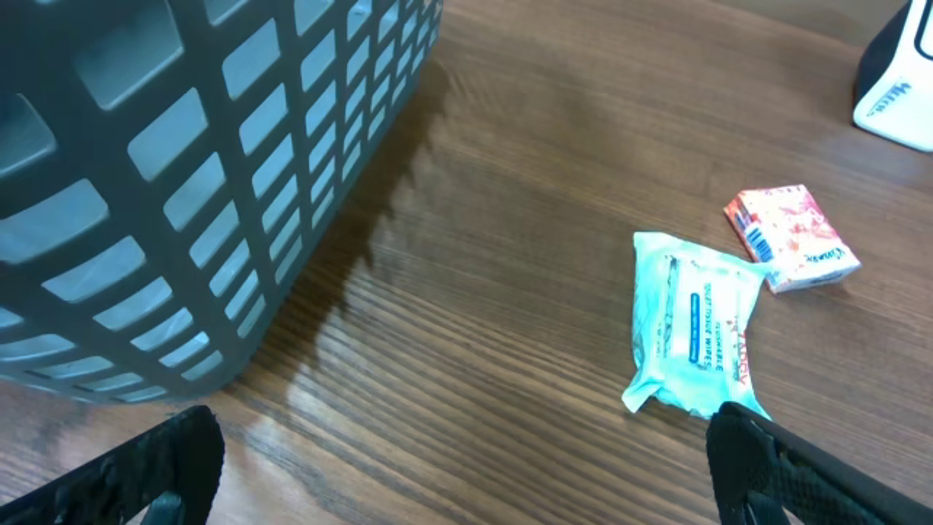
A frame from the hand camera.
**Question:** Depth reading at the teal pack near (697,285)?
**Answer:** 27.8 centimeters

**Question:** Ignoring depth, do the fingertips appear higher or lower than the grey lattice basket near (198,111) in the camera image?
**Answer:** Lower

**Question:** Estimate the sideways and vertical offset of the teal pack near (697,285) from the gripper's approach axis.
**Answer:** Right by 13.6 centimeters / down by 6.2 centimeters

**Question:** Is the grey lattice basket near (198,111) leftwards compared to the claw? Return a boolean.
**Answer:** True

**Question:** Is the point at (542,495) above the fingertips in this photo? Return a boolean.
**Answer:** False

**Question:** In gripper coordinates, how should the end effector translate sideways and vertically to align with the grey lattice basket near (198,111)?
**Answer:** Left by 7.1 centimeters / up by 5.3 centimeters

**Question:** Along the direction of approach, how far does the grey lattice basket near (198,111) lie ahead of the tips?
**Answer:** 6.0 centimeters

